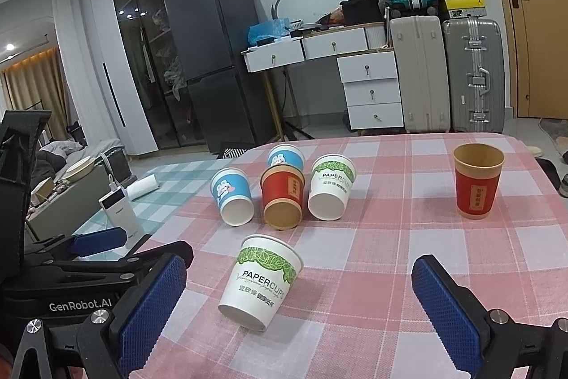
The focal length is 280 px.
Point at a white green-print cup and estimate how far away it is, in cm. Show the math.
Position in the image: (267, 267)
Opposite edges: (233, 267), (284, 297)
Span in the image = sqrt((284 - 233)**2 + (297 - 267)**2) = 59 px
Real span ~ 5.9 cm
Depth = focal length * real span / span in the image = 280 * 5.9 / 59 = 28.0 cm
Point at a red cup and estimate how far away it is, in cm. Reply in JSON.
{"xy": [477, 160], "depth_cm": 32.0}
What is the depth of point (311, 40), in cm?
155.7
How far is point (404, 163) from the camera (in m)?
0.490
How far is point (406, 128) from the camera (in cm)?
161.9
